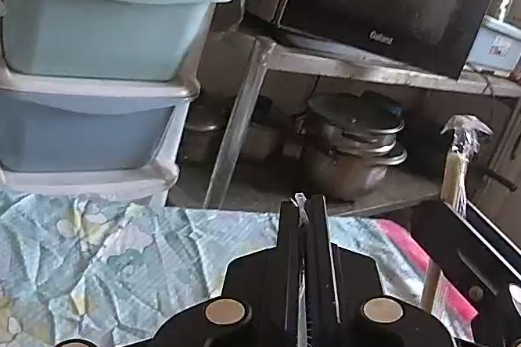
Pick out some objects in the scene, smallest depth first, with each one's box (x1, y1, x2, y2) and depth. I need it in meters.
metal cooking pot: [178, 100, 226, 164], 1.016 m
metal cooking pot: [304, 116, 397, 157], 1.050 m
metal cooking pot: [300, 140, 407, 202], 1.071 m
metal cooking pot: [306, 94, 404, 145], 1.108 m
metal cooking pot: [239, 120, 282, 163], 1.125 m

